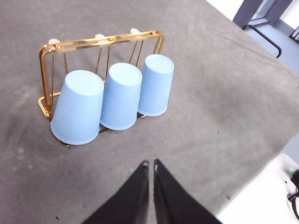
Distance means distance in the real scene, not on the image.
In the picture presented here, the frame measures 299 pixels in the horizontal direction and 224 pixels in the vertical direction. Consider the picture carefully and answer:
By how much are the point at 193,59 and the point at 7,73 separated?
51.8 centimetres

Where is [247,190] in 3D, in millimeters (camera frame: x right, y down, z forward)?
(210, 169, 480)

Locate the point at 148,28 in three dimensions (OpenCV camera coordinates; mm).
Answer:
(-4, -284, 764)

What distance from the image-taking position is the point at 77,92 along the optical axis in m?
0.322

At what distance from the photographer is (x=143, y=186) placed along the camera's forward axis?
9.2cm

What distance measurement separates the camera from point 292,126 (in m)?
0.663

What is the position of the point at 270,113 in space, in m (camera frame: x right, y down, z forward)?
(0.361, 0.005, 0.668)

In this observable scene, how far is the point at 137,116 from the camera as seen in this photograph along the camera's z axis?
1.702 feet

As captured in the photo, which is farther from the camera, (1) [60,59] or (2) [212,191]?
(1) [60,59]

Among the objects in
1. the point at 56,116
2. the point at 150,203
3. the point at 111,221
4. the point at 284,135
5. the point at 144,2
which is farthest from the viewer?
the point at 144,2

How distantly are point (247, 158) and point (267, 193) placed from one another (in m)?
0.084

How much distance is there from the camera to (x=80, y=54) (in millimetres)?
592

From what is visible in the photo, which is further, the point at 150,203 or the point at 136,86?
the point at 150,203

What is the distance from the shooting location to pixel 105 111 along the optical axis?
39.8 cm

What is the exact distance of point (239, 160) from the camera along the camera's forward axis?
0.525 metres

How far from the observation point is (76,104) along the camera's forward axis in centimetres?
33.0

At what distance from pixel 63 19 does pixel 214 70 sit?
0.484 metres

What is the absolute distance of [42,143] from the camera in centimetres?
41.8

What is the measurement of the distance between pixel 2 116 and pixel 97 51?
29.2 cm

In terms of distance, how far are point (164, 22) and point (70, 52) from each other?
1.284 ft

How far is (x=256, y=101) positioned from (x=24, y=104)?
627 millimetres

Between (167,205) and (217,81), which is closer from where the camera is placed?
(167,205)

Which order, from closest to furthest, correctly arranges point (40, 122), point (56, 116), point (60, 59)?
1. point (56, 116)
2. point (40, 122)
3. point (60, 59)
